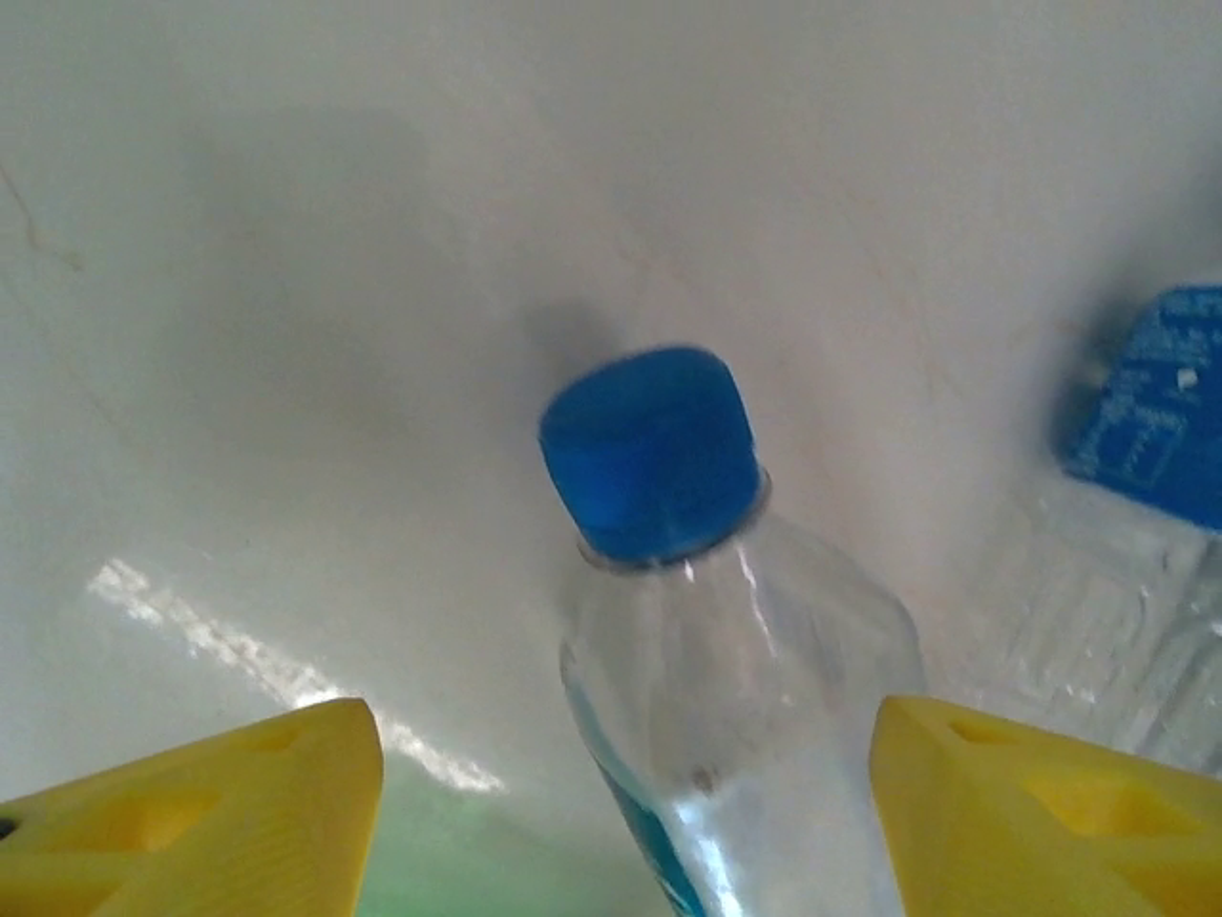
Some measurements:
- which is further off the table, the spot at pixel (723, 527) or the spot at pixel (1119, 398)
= spot at pixel (723, 527)
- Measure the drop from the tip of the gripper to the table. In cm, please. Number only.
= 5
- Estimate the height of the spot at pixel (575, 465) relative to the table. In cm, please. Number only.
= 4
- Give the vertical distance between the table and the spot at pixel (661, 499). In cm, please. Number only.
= 4
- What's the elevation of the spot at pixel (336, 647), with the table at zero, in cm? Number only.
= 0
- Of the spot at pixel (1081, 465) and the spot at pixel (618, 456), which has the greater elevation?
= spot at pixel (618, 456)
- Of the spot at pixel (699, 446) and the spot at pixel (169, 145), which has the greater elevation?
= spot at pixel (699, 446)
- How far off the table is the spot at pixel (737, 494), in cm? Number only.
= 4
